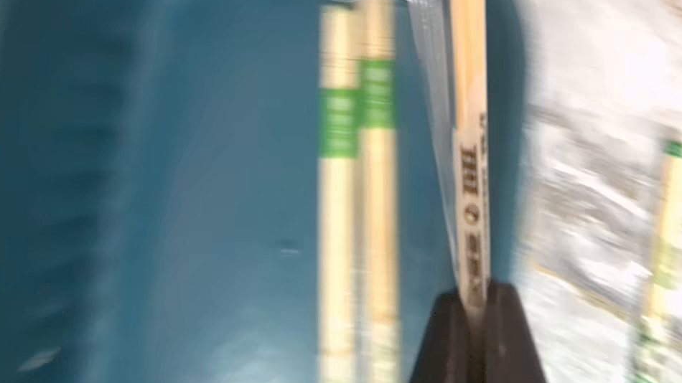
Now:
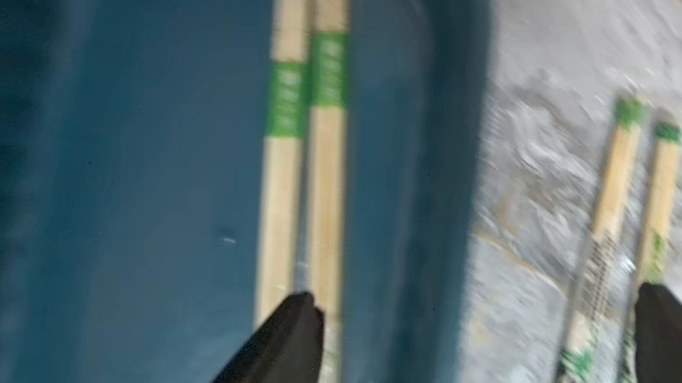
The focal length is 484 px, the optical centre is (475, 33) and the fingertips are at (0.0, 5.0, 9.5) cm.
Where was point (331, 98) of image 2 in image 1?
[380, 120]
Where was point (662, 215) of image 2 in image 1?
[673, 226]
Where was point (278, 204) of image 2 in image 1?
[335, 218]
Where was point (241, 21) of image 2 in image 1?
[293, 52]
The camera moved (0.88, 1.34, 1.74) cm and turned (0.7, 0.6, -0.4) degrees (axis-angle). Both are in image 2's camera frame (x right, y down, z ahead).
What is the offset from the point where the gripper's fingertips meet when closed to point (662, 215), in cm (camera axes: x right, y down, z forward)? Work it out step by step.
Match in image 1: (673, 226)
Lens distortion: small, but non-square pixels can throw off triangulation
Depth ~ 19.6 cm
Right of the camera ~ 7.6 cm
Down from the camera ~ 6.9 cm
From the fingertips = (right, down, depth) - fingertips = (7.6, 6.9, 19.6) - (0.0, 5.0, 9.5) = (7.6, 1.9, 10.1) cm
Between the fingers? no
